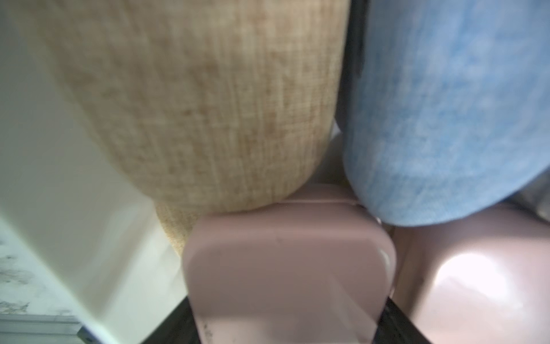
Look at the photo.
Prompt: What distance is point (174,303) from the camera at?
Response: 0.136 m.

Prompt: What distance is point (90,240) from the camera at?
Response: 0.080 m.

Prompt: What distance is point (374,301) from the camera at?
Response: 0.064 m.

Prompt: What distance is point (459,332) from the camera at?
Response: 0.079 m.

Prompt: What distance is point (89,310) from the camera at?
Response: 0.083 m.

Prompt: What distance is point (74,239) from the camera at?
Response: 0.075 m.

